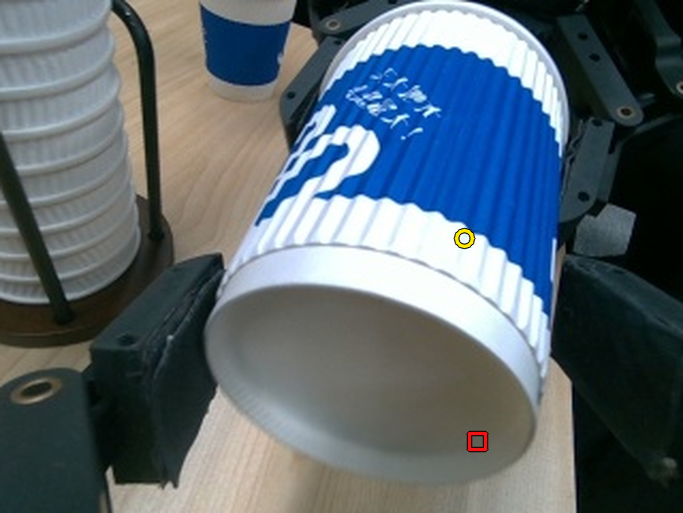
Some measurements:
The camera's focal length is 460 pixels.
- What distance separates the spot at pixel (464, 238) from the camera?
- That's 2.5 inches.
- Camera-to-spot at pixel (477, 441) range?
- It's roughly 2.9 inches from the lens.
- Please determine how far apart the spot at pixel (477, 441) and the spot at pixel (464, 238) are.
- The distance is about 1.3 inches.
